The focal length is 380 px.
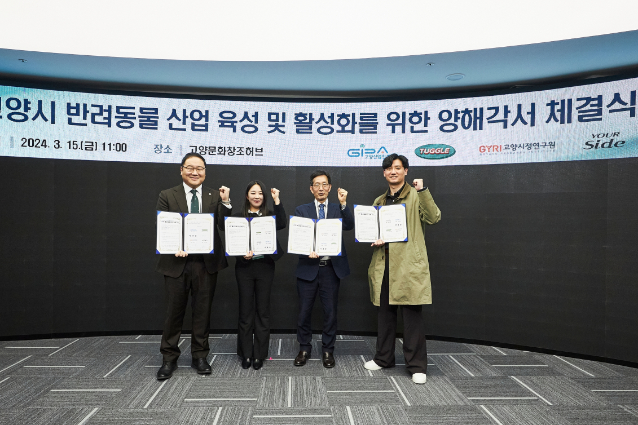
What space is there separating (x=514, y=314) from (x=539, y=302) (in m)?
0.25

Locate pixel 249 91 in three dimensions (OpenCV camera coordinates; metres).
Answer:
(-0.80, -1.39, 4.33)

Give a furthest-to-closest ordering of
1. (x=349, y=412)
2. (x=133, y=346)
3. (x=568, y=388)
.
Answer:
(x=133, y=346) > (x=568, y=388) > (x=349, y=412)

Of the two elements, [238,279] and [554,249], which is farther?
[554,249]

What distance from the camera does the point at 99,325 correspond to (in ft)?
13.2

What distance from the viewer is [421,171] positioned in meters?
4.14

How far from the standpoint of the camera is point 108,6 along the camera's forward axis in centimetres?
313

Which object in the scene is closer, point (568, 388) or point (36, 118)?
point (568, 388)

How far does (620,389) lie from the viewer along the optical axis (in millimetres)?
2948

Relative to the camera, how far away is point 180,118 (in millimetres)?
4115

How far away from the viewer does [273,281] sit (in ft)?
13.8

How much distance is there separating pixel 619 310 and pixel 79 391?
14.6ft

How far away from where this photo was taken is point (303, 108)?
423cm

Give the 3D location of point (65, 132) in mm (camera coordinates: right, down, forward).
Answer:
(-2684, -844, 3911)

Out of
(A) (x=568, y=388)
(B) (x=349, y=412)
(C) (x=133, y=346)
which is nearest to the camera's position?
(B) (x=349, y=412)

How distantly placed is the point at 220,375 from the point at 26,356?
6.17 ft

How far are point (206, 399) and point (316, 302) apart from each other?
5.89ft

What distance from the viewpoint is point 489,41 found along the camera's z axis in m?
3.18

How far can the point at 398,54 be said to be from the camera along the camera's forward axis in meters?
3.32

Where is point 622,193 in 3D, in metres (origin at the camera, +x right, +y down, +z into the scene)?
(2.66, -0.17, 3.47)

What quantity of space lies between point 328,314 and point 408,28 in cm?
253

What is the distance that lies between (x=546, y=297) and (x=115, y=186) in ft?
14.9
